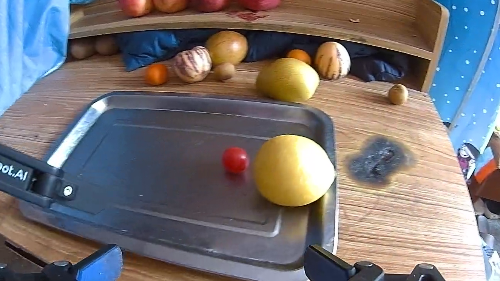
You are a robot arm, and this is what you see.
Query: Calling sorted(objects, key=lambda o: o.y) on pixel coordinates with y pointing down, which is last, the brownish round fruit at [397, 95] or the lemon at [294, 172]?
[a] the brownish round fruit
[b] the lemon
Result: [b] the lemon
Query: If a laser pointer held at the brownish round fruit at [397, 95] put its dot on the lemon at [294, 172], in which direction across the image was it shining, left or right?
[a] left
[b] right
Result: [a] left
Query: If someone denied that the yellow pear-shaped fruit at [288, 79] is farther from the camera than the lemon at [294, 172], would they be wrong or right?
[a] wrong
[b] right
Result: [a] wrong
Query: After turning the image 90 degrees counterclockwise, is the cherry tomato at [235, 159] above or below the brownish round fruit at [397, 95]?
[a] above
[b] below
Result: [b] below
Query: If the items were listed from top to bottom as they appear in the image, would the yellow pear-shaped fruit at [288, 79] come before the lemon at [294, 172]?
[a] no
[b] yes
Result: [b] yes
